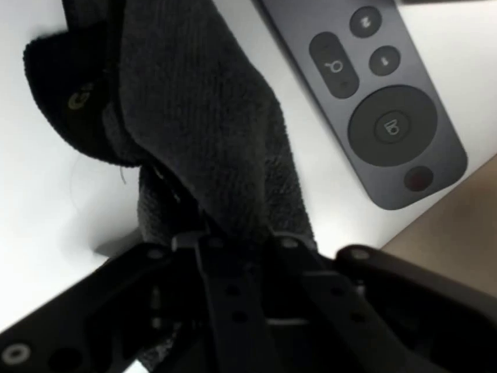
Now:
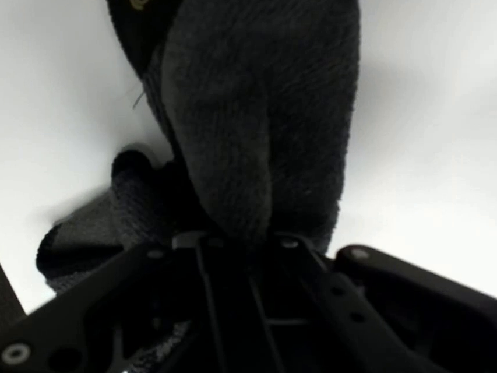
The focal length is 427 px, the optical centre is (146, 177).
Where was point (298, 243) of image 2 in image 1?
on the gripper
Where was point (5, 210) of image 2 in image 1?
out of view
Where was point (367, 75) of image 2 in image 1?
hidden
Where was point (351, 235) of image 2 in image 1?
hidden
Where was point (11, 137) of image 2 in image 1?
out of view
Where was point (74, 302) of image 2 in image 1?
on the gripper
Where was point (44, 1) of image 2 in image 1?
out of view
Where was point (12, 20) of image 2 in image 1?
out of view
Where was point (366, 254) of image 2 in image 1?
on the gripper
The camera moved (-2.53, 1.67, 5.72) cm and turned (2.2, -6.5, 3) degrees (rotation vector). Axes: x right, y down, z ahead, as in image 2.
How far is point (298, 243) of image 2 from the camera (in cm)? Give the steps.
Same point in image 1: it moves with the camera, so can't triangulate
Depth ≈ 12.8 cm
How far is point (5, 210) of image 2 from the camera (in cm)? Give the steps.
Same point in image 1: out of view, so can't triangulate
Depth ≈ 20.1 cm
